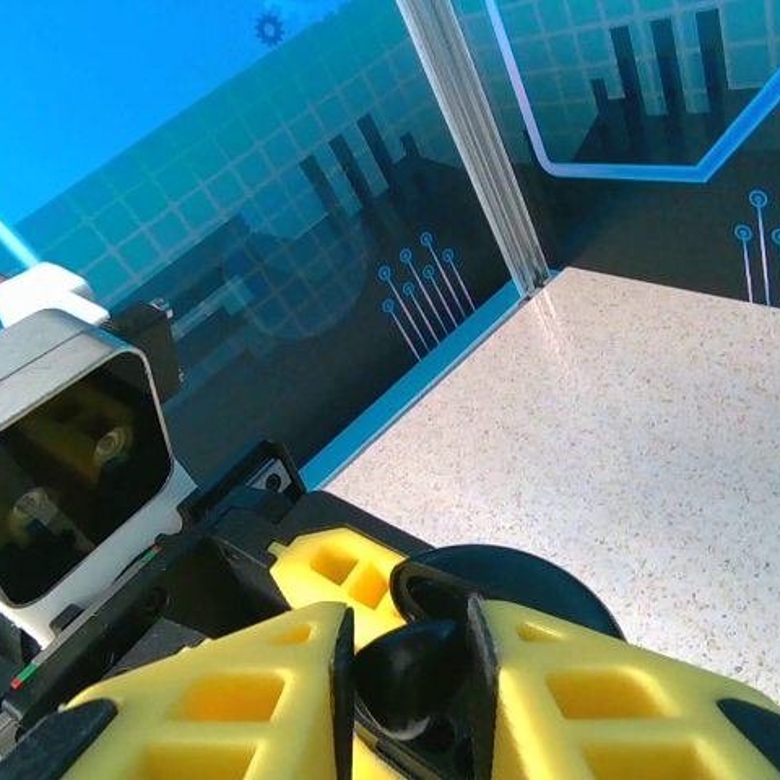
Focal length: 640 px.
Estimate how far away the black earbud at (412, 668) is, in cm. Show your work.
Actual size ≈ 1.4 cm
Edges: (388, 632), (443, 713)
Size in pixels = √((443 − 388)² + (713 − 632)²) = 98 px
Distance from the camera = focal length × actual size / size in pixels = 640 × 1.4 / 98 = 9.1 cm
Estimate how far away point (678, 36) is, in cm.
54.7
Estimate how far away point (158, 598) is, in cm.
14.8
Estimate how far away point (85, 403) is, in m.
0.117
